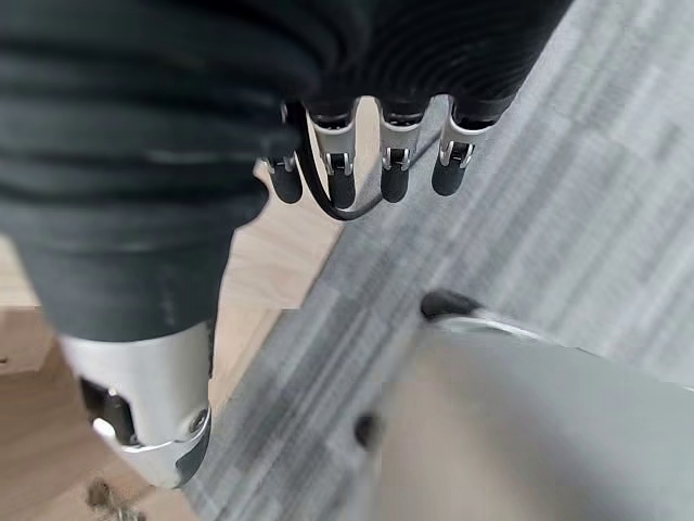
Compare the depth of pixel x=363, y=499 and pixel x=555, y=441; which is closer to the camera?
Pixel x=555, y=441.

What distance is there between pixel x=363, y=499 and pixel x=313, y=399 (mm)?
198 mm.

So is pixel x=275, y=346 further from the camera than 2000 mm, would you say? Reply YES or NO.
NO.

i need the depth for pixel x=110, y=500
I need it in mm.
549 mm.

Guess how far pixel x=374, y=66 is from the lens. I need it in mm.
70 mm.

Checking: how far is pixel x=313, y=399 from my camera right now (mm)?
667 mm.

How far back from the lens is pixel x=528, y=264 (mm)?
592 mm.

